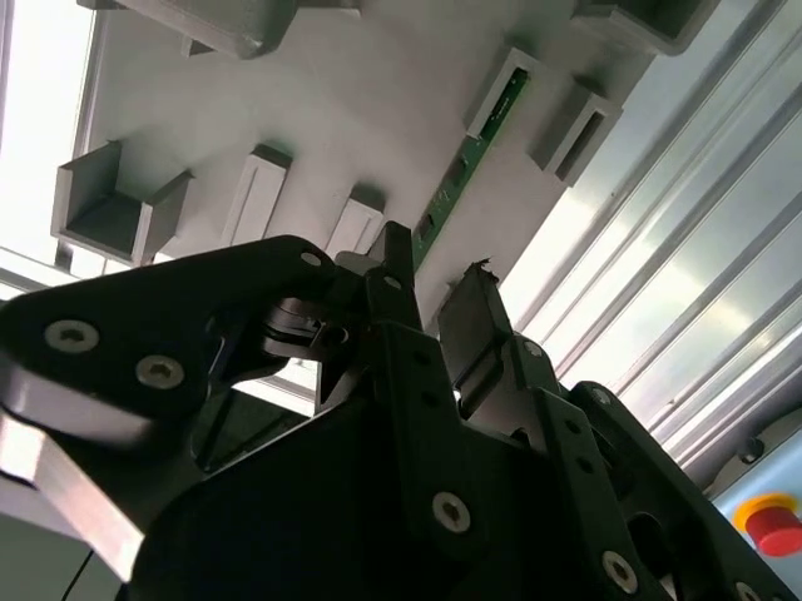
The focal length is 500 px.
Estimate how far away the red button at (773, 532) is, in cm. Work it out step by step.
Real size ≈ 2.7 cm
Edges: (773, 507), (773, 556)
Size in the image = 556 − 507 = 49 px
Distance from the camera = focal length × real size ÷ size in the image = 500 × 2.7 ÷ 49 = 27.6 cm
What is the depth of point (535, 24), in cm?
19.6
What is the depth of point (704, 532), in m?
0.086
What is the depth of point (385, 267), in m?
0.124
